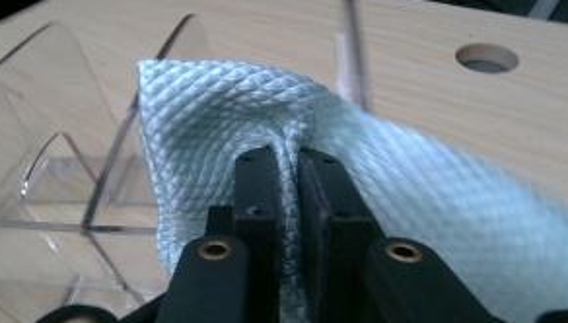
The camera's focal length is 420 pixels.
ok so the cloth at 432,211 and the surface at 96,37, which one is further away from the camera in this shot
The surface at 96,37 is further.
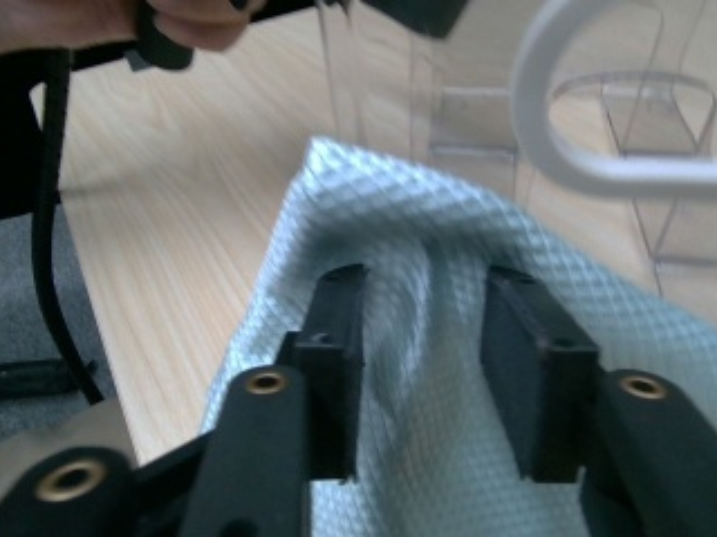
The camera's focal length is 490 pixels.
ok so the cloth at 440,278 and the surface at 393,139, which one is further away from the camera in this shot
The surface at 393,139 is further.
